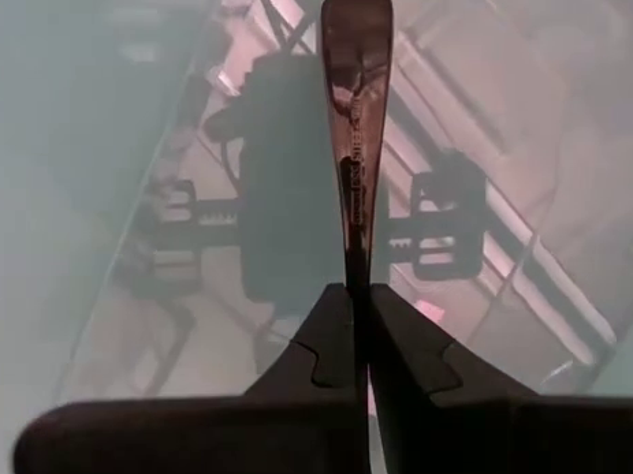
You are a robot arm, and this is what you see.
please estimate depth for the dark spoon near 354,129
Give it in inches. 3.5 in
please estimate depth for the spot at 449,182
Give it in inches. 4.6 in
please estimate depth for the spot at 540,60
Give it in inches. 4.4 in
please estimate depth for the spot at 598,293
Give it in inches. 5.1 in
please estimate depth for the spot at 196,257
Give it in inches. 4.6 in
